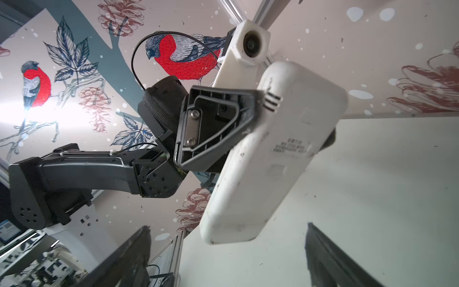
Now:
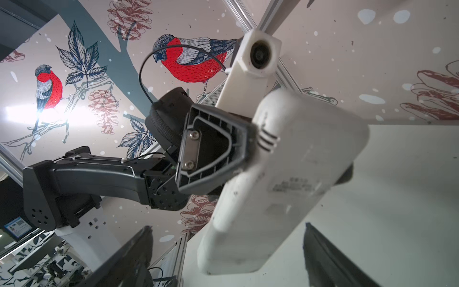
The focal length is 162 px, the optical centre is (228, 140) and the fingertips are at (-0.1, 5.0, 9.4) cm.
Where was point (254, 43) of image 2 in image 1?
[247, 33]
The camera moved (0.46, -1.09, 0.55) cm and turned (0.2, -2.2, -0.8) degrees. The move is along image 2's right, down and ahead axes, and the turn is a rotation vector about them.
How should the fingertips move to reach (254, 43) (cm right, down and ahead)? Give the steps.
In image 1: (247, 33)
Lens distortion: small
With the camera's turn undone = (247, 33) rotated by (-0.2, 2.2, 0.8) degrees = (255, 34)
Disparity in y = 34 - 43 = -9 px, too small to triangulate
Depth by eye ≈ 14.2 cm
Right of the camera ≈ 2.3 cm
Down from the camera ≈ -8.0 cm
Offset = (right, down, depth) - fingertips = (2.3, -8.0, 14.2) - (-0.1, 5.0, 9.4) = (2.4, -13.0, 4.8) cm
Between the fingers? no
